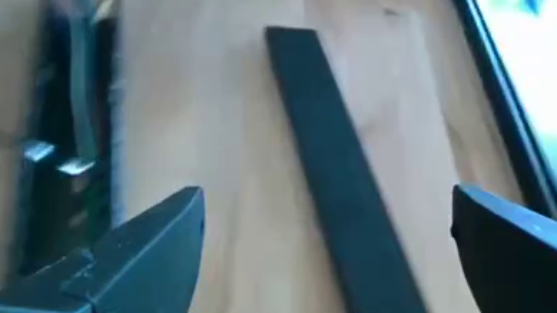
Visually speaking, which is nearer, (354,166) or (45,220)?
(45,220)

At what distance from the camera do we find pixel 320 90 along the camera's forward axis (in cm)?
38.0

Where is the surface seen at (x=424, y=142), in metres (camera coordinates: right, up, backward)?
(0.120, 0.012, -0.378)

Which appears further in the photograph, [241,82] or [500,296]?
[241,82]

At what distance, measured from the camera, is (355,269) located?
0.934ft

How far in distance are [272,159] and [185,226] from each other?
0.793 ft

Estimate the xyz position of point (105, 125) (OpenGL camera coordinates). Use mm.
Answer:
(-116, 21, -313)

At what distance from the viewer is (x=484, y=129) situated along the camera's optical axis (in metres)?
0.406

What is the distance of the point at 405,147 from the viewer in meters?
0.369

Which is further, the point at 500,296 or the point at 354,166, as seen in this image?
the point at 354,166

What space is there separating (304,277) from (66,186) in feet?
0.497

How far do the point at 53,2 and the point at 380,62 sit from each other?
288 millimetres

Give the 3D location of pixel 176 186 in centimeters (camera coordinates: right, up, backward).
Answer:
(-6.5, -1.9, -30.0)

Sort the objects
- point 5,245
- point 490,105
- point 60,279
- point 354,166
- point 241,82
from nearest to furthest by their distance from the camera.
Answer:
point 60,279 < point 5,245 < point 354,166 < point 241,82 < point 490,105

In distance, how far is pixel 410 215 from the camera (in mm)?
329

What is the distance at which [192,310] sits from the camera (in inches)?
10.06

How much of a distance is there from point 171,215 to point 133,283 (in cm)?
1.9

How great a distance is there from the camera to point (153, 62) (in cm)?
36.2

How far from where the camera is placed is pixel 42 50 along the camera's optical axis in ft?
1.119

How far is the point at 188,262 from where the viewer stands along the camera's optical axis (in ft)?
0.304

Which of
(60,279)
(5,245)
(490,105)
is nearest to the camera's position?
(60,279)

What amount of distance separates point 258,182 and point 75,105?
135 mm

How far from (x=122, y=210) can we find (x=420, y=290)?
18.6 centimetres
